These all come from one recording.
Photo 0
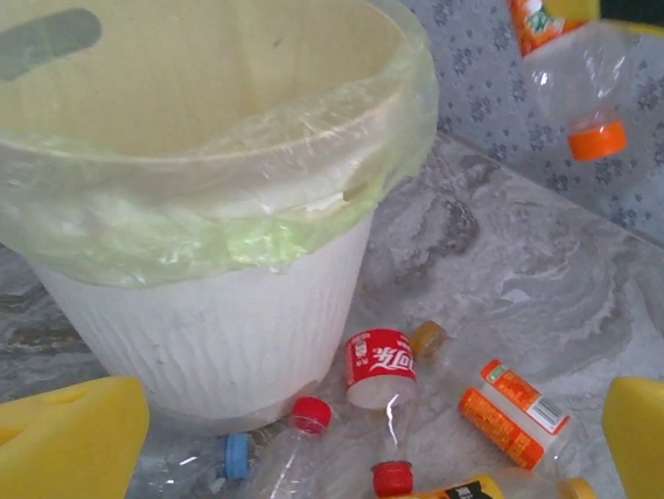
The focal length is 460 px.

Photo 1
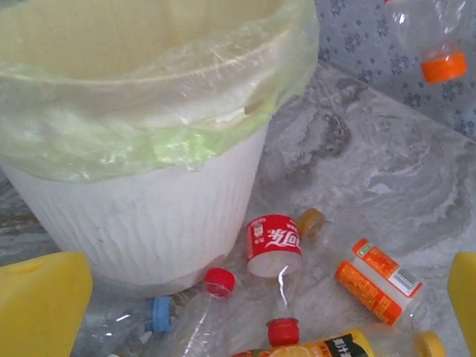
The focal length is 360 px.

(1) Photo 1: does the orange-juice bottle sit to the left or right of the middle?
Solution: right
